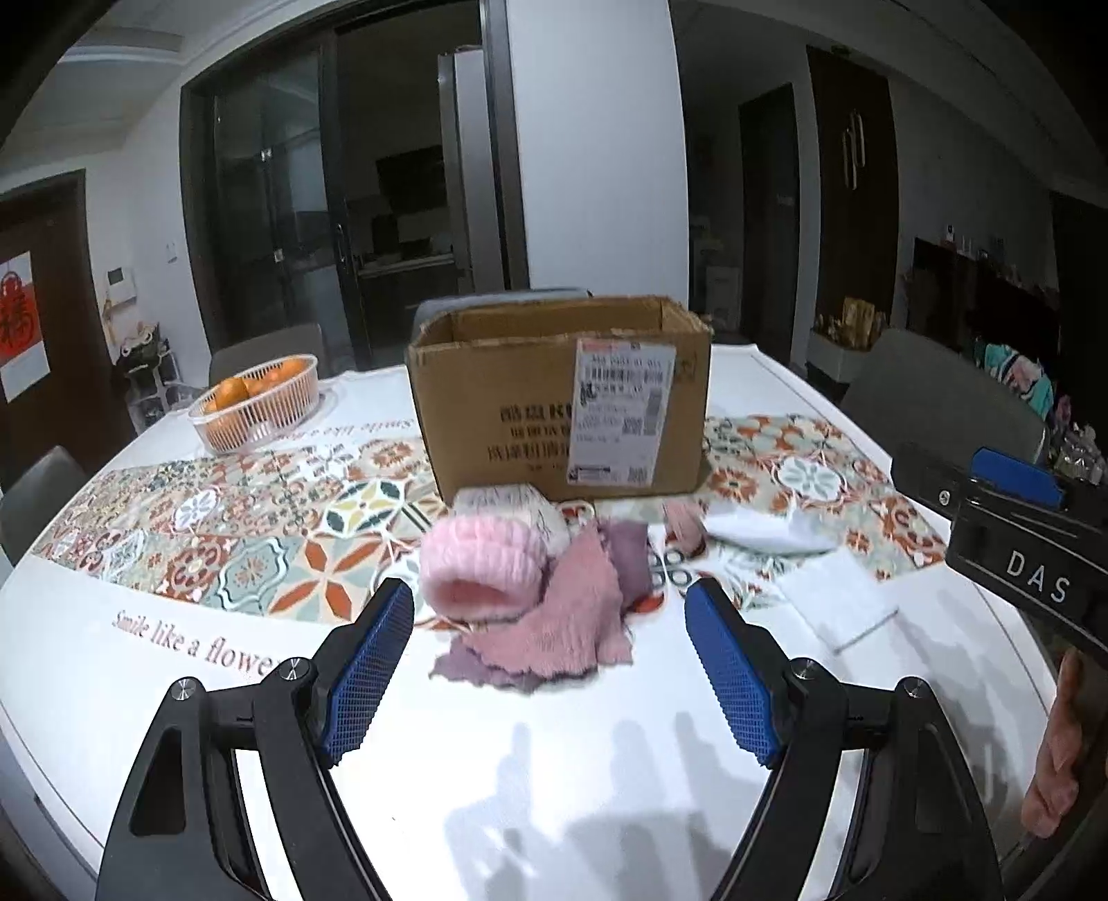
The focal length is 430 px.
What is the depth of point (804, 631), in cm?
23.8
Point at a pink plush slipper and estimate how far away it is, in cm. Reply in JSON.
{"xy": [483, 567], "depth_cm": 24.6}
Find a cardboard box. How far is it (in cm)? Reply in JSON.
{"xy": [494, 373], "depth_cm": 30.9}
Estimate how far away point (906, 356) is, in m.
0.438
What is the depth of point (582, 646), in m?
0.232
